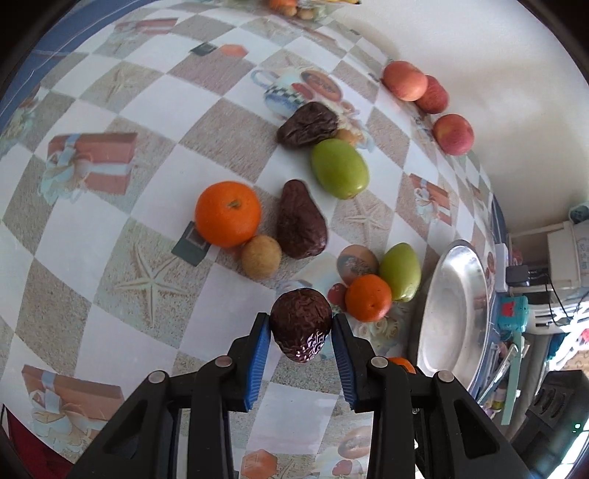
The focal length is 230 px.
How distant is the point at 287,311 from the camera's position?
10.6 cm

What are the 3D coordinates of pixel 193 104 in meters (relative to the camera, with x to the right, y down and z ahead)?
(-0.084, -0.125, 0.136)

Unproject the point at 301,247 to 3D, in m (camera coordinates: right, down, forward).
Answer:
(0.002, -0.007, 0.136)

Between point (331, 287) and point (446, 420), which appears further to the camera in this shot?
point (331, 287)

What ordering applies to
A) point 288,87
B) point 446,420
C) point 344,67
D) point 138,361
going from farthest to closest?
point 344,67
point 288,87
point 138,361
point 446,420

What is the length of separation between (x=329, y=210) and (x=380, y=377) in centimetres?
13.9

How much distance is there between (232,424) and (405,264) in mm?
181

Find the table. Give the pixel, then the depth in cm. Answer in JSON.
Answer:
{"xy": [110, 279], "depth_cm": 10.4}

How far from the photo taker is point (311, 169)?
177mm

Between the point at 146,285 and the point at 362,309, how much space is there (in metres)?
0.148

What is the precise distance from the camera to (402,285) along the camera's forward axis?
0.549 ft

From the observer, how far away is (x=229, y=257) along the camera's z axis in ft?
0.463

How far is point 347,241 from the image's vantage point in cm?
18.6

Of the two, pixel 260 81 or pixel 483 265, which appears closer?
pixel 260 81

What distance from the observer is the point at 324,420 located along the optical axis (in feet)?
0.515

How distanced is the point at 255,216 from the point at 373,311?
0.106m

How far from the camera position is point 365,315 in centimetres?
15.9

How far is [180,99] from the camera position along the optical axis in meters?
0.131
